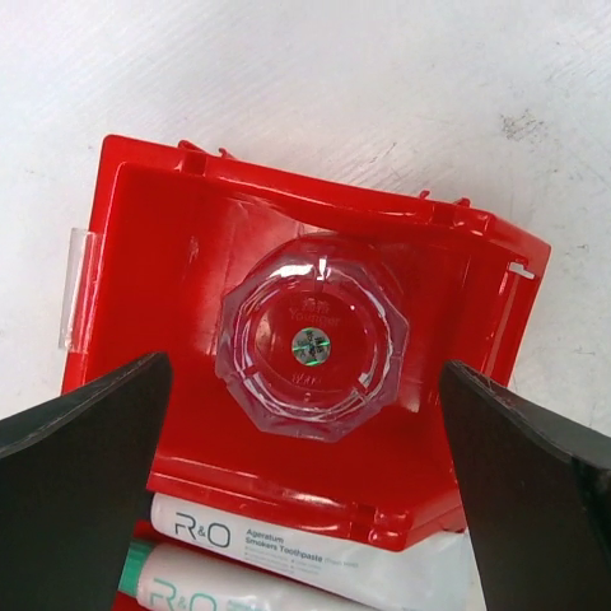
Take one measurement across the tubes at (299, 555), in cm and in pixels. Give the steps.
True size ≈ 13.6 cm
Edge pixels: (180, 540), (469, 578)
Size in pixels = √((469 - 180)² + (578 - 540)²) = 291 px
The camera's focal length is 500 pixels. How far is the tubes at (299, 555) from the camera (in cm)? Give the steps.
Distance from the camera = focal length · true size / size in pixels = 500 · 13.6 / 291 = 23.4 cm
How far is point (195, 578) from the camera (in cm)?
24.6
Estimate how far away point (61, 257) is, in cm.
26.5
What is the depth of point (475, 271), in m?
0.230
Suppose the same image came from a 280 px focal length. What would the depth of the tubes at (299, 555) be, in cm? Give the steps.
Distance from the camera = focal length · true size / size in pixels = 280 · 13.6 / 291 = 13.1 cm
